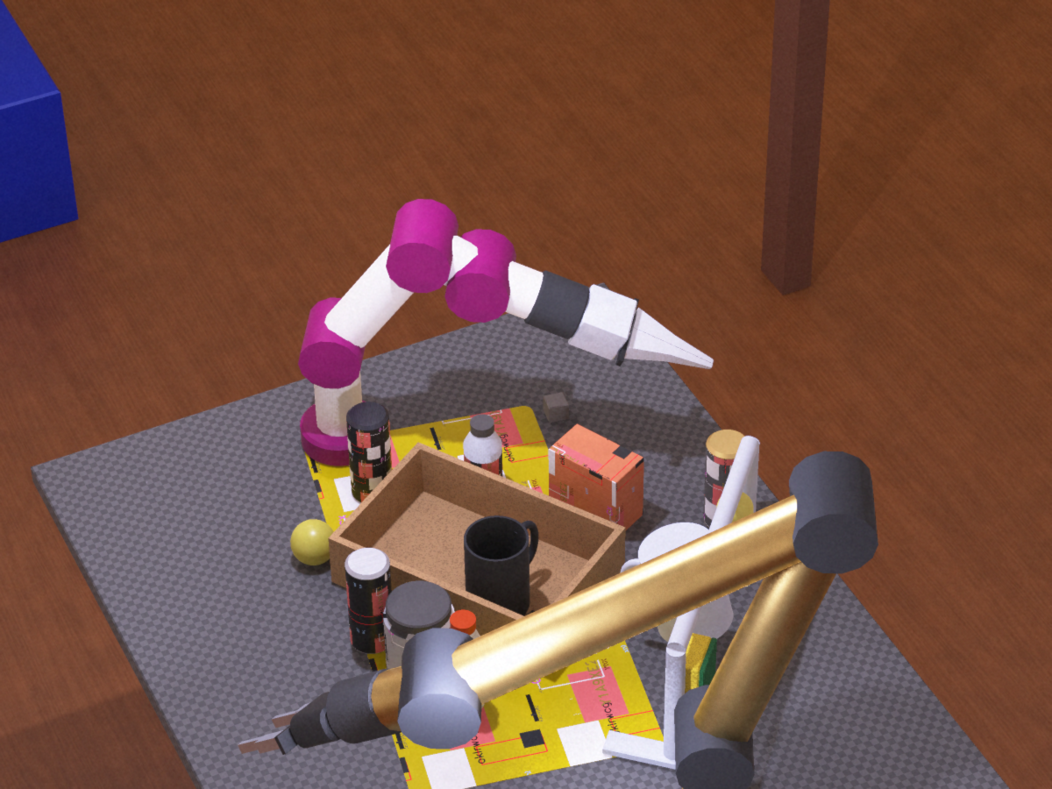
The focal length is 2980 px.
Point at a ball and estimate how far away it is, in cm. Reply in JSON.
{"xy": [311, 542], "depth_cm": 364.0}
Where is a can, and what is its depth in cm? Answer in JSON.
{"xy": [368, 447], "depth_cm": 368.7}
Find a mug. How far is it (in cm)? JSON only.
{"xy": [500, 560], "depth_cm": 352.1}
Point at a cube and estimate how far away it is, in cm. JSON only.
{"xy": [556, 407], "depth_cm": 385.3}
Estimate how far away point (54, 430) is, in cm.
486.1
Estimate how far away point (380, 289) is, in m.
3.634
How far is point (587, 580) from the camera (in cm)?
356.6
